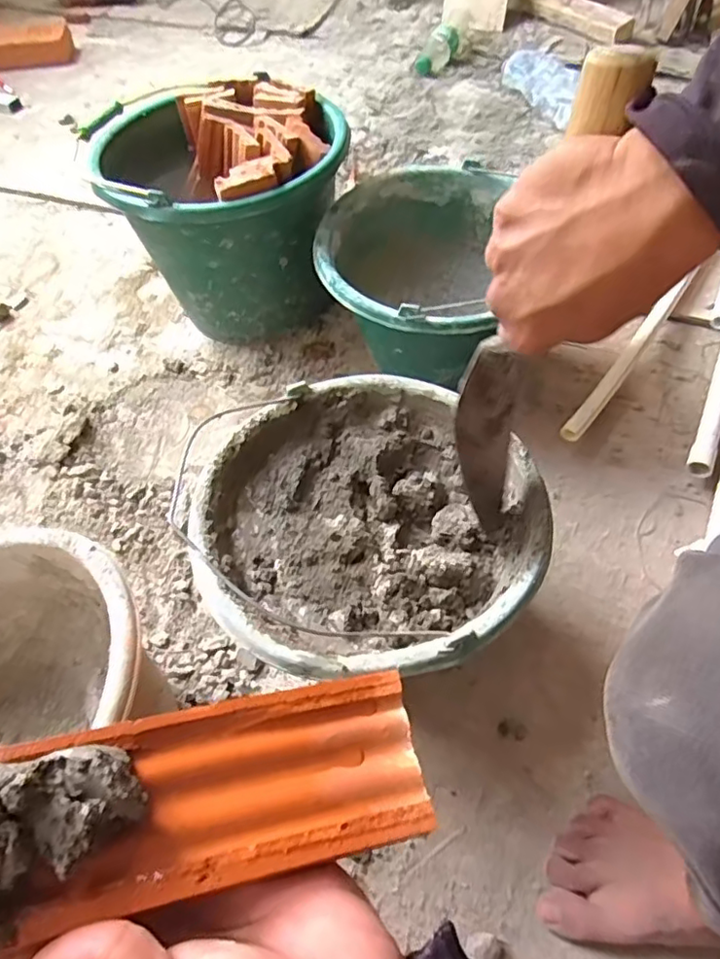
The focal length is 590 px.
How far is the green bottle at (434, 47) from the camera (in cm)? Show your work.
Edges: (453, 26), (422, 77)
True span ≈ 12.4 cm
Span in pixels = √((453 − 422)² + (77 − 26)²) = 60 px
Distance from the camera = focal length × true span ÷ span in pixels = 590 × 12.4 ÷ 60 = 121.9 cm
